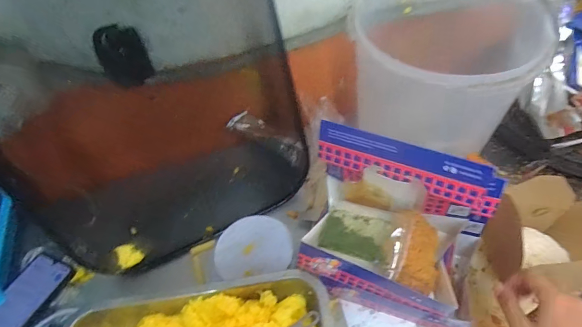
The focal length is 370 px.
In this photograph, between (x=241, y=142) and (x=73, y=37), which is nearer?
(x=73, y=37)

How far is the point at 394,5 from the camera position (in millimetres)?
568

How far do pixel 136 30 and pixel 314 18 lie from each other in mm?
256

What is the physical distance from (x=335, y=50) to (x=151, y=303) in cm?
46.9

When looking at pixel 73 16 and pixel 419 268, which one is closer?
pixel 419 268

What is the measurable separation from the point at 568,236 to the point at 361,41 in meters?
0.369

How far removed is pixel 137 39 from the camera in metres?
0.550

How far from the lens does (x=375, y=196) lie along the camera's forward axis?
460 mm

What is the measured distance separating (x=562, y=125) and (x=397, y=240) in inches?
11.98

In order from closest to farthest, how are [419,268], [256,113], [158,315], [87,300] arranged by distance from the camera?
[419,268]
[158,315]
[87,300]
[256,113]

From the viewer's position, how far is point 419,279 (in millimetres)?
402

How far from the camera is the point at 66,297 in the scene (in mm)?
520

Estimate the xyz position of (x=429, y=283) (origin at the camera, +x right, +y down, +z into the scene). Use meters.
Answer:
(0.154, 0.133, 0.402)

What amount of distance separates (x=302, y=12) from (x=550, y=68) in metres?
0.361

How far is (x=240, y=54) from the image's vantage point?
0.594m

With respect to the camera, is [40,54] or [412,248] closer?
[412,248]

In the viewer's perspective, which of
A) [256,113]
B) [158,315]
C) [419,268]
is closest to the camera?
[419,268]

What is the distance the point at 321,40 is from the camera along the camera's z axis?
23.98 inches

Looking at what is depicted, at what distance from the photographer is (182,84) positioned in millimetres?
628

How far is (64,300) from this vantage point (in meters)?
0.517

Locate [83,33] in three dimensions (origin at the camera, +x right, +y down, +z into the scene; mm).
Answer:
(-292, -184, 559)

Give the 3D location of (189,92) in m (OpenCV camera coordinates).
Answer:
(-0.167, -0.117, 0.642)

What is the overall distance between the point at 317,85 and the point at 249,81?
0.126 meters
